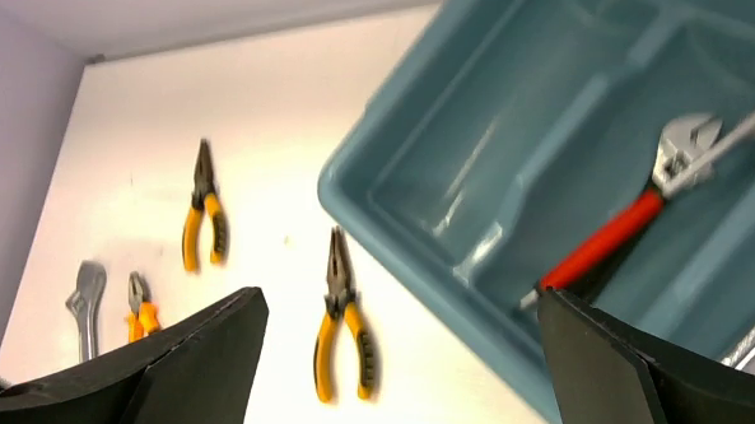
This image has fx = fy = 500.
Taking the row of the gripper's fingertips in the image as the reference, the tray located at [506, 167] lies above it.
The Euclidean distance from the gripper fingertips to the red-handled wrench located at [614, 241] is 10 inches.
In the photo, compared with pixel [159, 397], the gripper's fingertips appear higher.
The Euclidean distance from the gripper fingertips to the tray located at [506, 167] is 12 inches.
